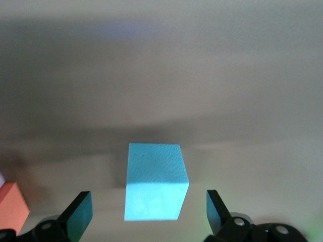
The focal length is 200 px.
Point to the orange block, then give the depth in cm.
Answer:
(12,212), 23.4 cm

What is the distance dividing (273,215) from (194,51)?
0.333 metres

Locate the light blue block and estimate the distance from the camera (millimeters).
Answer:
[155, 182], 176 millimeters

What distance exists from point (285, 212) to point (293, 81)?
0.258 m

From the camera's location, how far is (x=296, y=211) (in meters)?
0.341

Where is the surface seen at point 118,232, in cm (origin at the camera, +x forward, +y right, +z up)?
(32.7, -7.4, -18.8)

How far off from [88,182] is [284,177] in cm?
27.9

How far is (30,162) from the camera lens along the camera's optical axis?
0.225 metres

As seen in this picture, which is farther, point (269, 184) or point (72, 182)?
point (269, 184)

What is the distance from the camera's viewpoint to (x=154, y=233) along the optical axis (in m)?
0.340

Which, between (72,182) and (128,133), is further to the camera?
(72,182)

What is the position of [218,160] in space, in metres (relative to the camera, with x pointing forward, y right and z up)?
(0.253, 0.072, -0.050)

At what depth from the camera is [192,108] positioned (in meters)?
0.206

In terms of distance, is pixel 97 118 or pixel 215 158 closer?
pixel 97 118

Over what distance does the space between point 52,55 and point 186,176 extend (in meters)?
0.160

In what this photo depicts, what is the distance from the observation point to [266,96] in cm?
20.6

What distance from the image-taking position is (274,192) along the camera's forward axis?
0.997ft

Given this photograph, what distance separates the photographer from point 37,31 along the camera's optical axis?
153mm

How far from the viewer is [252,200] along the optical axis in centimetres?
31.0
